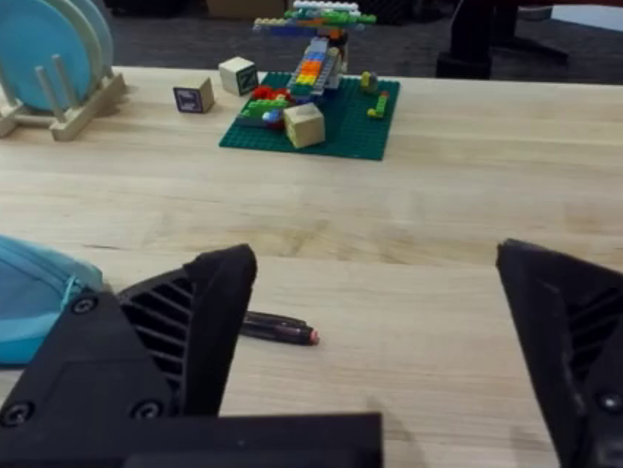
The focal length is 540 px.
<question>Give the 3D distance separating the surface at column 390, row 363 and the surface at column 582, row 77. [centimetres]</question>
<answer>~252 centimetres.</answer>
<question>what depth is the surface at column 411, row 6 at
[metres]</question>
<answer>~3.07 metres.</answer>
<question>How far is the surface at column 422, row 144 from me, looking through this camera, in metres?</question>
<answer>~0.51 metres.</answer>
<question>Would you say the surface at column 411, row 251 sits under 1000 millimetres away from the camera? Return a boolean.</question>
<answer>True</answer>
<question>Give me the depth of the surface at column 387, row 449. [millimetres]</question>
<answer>~292 millimetres.</answer>
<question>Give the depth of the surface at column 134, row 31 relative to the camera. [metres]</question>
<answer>~3.14 metres.</answer>
